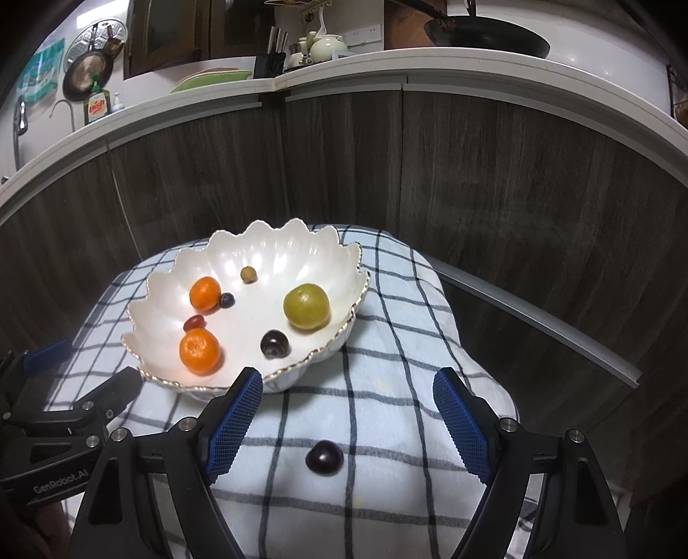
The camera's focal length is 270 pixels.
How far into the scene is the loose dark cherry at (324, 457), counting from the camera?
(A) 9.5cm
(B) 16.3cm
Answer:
B
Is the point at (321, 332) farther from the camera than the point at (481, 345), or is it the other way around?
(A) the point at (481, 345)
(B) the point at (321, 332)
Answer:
A
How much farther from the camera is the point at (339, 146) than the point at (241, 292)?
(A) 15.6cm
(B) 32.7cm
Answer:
A
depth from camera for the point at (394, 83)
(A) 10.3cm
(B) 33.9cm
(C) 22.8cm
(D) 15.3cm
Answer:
B
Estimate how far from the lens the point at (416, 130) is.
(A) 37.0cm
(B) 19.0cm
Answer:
A
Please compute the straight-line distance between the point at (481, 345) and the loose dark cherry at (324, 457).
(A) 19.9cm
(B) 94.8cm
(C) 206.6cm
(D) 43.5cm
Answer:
D
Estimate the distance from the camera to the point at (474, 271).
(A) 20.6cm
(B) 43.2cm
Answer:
B
